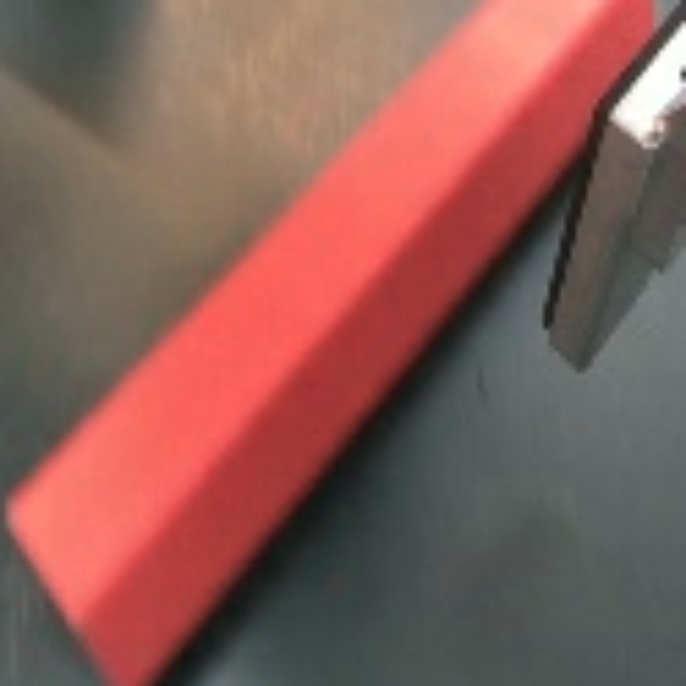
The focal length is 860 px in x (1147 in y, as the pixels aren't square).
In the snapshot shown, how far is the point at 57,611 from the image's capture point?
0.15 meters

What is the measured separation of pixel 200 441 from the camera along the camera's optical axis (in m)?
0.14

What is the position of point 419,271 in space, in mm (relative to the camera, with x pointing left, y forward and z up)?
(-14, 155, 10)

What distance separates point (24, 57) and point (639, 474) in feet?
0.52

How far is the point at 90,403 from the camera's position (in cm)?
17.0

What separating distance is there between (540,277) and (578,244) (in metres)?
0.06

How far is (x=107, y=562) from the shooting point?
128 millimetres

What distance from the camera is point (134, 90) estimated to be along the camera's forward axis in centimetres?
20.1

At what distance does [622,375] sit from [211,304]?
0.08 metres

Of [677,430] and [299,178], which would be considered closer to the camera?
[677,430]

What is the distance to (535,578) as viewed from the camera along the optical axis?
6.21 inches

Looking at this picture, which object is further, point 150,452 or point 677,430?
point 677,430

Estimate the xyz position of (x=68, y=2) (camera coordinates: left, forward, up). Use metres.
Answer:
(0.070, 0.213, 0.065)

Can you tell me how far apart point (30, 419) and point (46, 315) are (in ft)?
0.06

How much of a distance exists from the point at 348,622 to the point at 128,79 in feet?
0.36

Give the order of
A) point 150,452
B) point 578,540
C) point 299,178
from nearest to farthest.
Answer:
point 150,452 → point 578,540 → point 299,178

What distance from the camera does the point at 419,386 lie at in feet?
0.56

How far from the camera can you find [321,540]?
160 mm

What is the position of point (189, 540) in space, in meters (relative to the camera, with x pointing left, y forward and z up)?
(0.024, 0.134, -0.023)

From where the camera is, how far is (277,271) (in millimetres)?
147

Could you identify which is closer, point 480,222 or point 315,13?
point 480,222

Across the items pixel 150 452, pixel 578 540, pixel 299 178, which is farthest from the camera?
pixel 299 178

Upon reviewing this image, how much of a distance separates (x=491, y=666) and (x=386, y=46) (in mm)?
113
